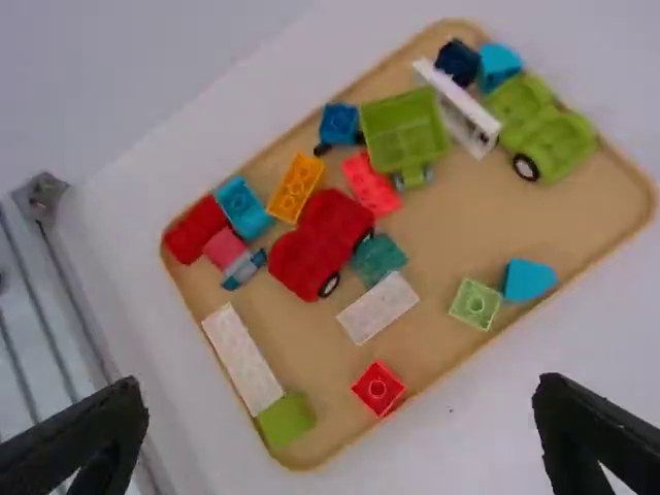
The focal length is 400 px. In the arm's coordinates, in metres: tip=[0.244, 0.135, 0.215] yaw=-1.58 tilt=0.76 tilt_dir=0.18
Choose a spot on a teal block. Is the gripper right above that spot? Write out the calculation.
Teal block: at (378, 257)
Where the gripper would land: (394, 377)
Offset right in the picture ≈ -0.008 m
Offset up in the picture ≈ 0.098 m
Picture right, in the arm's axes = (cos(yaw), sin(yaw)) = (cos(-1.58), sin(-1.58)) = (-0.009, -1.000)
Picture up, in the arm's axes = (-sin(yaw), cos(yaw)) = (1.000, -0.009)
Move = offset right * picture right + offset up * picture up = -0.008 * (-0.009, -1.000) + 0.098 * (1.000, -0.009) = (0.098, 0.007) m
New position = tip + move = (0.244, 0.135) + (0.098, 0.007) = (0.342, 0.142) m
Length of the move = sqrt(0.098^2 + 0.007^2) = 0.098 m
Lined up (within 0.02 m)? 0.098 >= 0.02, so no
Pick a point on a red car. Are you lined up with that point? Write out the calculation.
Red car: at (307, 257)
Where the gripper would land: (394, 377)
Offset right in the picture ≈ -0.069 m
Offset up in the picture ≈ 0.099 m
Picture right, in the arm's axes = (cos(yaw), sin(yaw)) = (cos(-1.58), sin(-1.58)) = (-0.009, -1.000)
Picture up, in the arm's axes = (-sin(yaw), cos(yaw)) = (1.000, -0.009)
Move = offset right * picture right + offset up * picture up = -0.069 * (-0.009, -1.000) + 0.099 * (1.000, -0.009) = (0.100, 0.068) m
New position = tip + move = (0.244, 0.135) + (0.100, 0.068) = (0.344, 0.203) m
Length of the move = sqrt(0.100^2 + 0.068^2) = 0.121 m
Lined up (within 0.02 m)? 0.121 >= 0.02, so no
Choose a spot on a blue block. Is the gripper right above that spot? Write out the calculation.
Blue block: at (528, 278)
Where the gripper would land: (394, 377)
Offset right in the picture ≈ 0.104 m
Offset up in the picture ≈ 0.070 m
Picture right, in the arm's axes = (cos(yaw), sin(yaw)) = (cos(-1.58), sin(-1.58)) = (-0.009, -1.000)
Picture up, in the arm's axes = (-sin(yaw), cos(yaw)) = (1.000, -0.009)
Move = offset right * picture right + offset up * picture up = 0.104 * (-0.009, -1.000) + 0.070 * (1.000, -0.009) = (0.069, -0.105) m
New position = tip + move = (0.244, 0.135) + (0.069, -0.105) = (0.313, 0.030) m
Length of the move = sqrt(0.069^2 + (-0.105)^2) = 0.126 m
Lined up (within 0.02 m)? 0.126 >= 0.02, so no
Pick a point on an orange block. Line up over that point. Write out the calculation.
Orange block: at (287, 201)
Where the gripper would land: (394, 377)
Offset right in the picture ≈ -0.089 m
Offset up in the picture ≈ 0.154 m
Picture right, in the arm's axes = (cos(yaw), sin(yaw)) = (cos(-1.58), sin(-1.58)) = (-0.009, -1.000)
Picture up, in the arm's axes = (-sin(yaw), cos(yaw)) = (1.000, -0.009)
Move = offset right * picture right + offset up * picture up = -0.089 * (-0.009, -1.000) + 0.154 * (1.000, -0.009) = (0.155, 0.088) m
New position = tip + move = (0.244, 0.135) + (0.155, 0.088) = (0.399, 0.223) m
Length of the move = sqrt(0.155^2 + 0.088^2) = 0.178 m
Lined up to begin with (within 0.02 m)? 0.178 >= 0.02, so no
